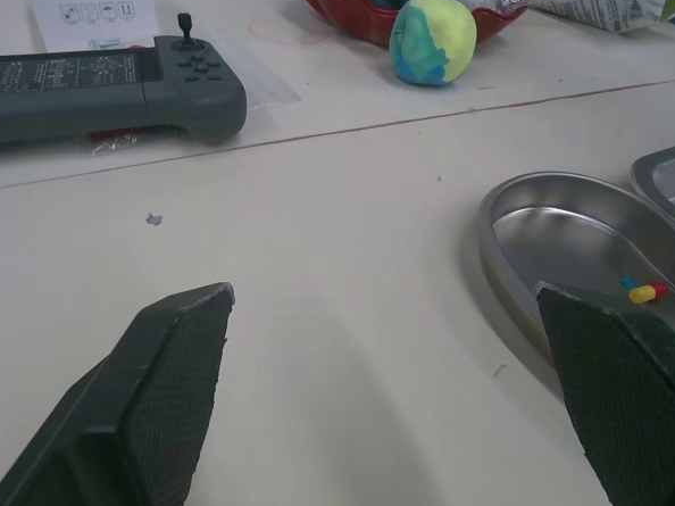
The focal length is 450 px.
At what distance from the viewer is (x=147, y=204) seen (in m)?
0.239

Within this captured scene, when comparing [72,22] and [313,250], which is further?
[72,22]

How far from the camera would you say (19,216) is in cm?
22.5

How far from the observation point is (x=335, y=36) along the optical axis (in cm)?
45.1

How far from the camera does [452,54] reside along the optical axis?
13.58 inches

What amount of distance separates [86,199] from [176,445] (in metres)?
0.207

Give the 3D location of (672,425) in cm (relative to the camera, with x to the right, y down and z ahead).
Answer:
(4.6, 2.4, 6.0)

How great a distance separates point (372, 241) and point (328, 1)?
291 mm

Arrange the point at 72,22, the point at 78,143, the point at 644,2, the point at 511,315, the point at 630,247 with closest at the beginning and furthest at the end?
1. the point at 511,315
2. the point at 630,247
3. the point at 78,143
4. the point at 72,22
5. the point at 644,2

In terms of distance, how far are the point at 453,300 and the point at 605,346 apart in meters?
0.127

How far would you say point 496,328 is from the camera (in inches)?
7.52

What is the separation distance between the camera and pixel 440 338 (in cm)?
18.5

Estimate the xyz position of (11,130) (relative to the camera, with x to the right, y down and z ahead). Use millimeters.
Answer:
(-174, -66, 241)

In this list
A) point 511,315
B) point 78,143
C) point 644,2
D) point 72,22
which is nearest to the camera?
point 511,315

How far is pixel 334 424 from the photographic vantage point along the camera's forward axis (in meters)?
0.154

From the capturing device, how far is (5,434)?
145mm

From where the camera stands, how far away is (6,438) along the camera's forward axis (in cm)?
14.5

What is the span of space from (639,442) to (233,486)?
0.374 ft

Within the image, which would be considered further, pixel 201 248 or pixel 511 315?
pixel 201 248

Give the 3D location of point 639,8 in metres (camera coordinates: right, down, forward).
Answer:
(0.343, -0.278, 0.498)

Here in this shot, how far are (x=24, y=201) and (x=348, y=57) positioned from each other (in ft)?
0.958

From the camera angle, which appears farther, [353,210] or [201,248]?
[353,210]

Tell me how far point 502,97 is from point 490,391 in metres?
0.290
